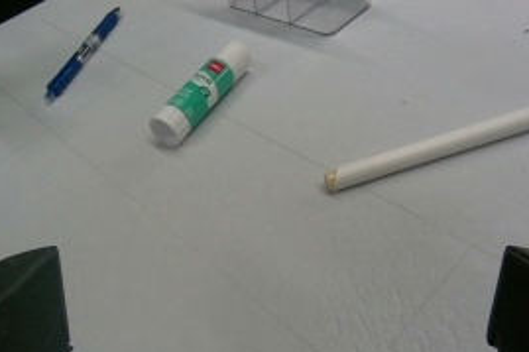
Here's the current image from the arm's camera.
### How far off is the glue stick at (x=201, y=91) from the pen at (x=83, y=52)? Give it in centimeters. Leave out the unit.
17.1

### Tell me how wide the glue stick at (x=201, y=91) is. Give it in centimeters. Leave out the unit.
2.4

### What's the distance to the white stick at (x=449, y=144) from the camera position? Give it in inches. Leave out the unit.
9.5

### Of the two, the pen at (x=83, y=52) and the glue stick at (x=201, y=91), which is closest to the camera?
glue stick

